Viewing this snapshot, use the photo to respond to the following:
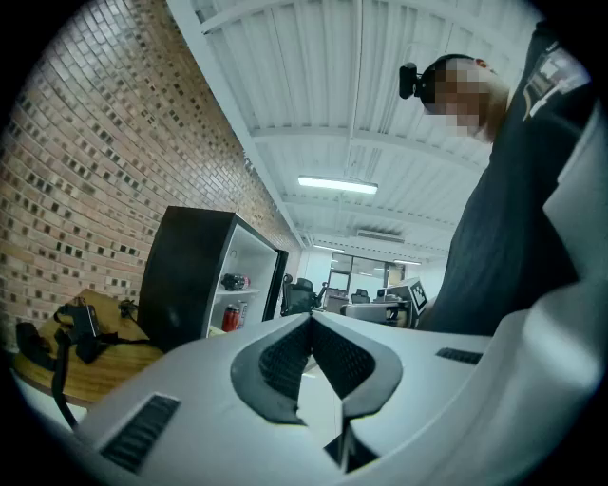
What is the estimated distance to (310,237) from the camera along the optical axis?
5.369 meters

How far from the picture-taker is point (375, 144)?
155.9 centimetres

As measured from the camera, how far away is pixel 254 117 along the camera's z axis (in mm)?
1644

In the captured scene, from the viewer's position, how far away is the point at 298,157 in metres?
2.326

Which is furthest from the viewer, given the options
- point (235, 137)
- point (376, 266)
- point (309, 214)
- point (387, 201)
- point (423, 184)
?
point (376, 266)

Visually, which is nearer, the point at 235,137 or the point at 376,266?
the point at 235,137

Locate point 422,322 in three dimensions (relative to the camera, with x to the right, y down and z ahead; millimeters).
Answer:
(253, 177, 239)

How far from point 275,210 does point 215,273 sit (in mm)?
2909

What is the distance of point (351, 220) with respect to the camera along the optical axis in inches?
164.46

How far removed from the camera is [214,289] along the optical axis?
12.89 inches

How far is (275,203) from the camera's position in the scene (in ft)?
10.110

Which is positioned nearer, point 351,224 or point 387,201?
point 387,201

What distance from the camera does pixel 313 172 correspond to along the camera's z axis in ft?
8.669

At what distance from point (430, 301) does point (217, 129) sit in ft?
6.808

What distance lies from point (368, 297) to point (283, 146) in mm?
4044

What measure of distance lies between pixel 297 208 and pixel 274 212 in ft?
3.743

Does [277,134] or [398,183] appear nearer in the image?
[277,134]

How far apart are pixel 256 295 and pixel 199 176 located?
134.0 cm

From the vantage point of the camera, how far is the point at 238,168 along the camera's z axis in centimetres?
171.6

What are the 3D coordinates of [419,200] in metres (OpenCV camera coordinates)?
(2.435, -0.892, 2.573)

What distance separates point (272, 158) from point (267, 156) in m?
0.096

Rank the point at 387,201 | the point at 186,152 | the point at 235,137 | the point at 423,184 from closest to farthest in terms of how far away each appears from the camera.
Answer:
the point at 186,152
the point at 235,137
the point at 423,184
the point at 387,201

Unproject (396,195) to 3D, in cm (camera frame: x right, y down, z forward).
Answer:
(189.0, -98.8, 265.3)
